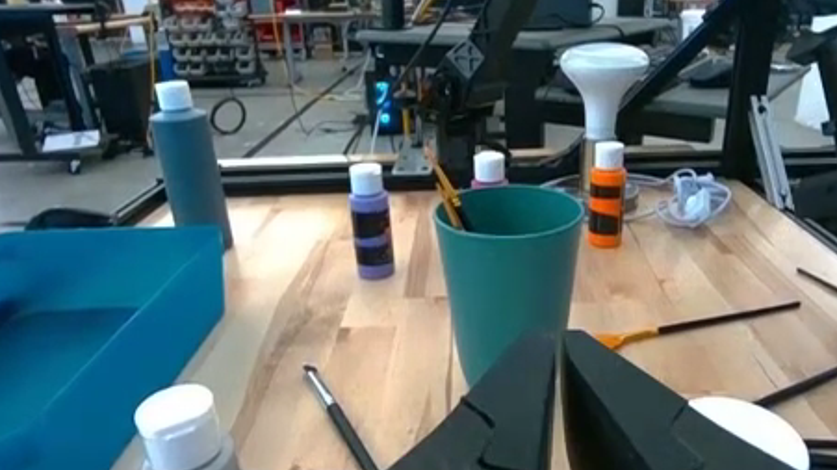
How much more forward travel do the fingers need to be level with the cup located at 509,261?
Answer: 8.6 inches
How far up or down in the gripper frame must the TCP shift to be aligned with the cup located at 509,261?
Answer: down 2.6 inches
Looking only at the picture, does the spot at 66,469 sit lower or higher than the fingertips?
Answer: lower
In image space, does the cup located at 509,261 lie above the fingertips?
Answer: yes
